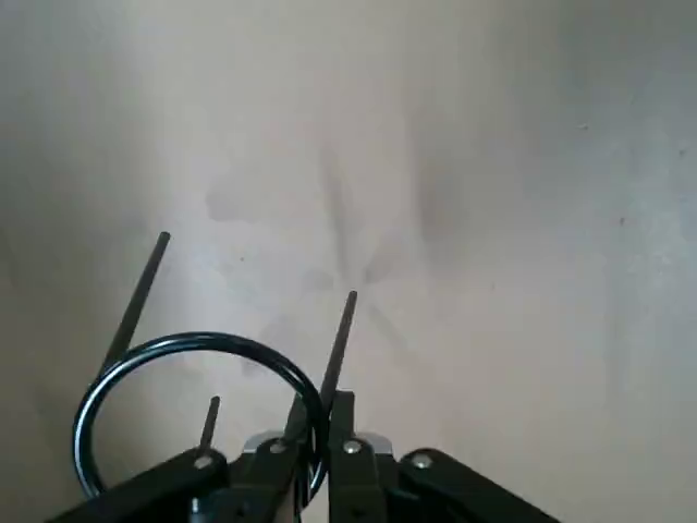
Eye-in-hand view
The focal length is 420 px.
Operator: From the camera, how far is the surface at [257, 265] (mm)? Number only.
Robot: 277
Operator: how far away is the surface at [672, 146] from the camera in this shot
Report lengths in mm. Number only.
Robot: 252
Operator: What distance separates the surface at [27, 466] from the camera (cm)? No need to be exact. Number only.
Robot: 32
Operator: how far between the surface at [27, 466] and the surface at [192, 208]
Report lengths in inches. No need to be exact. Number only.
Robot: 10
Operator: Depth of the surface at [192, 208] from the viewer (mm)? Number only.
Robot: 269
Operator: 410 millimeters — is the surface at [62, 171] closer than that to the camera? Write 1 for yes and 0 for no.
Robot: 1
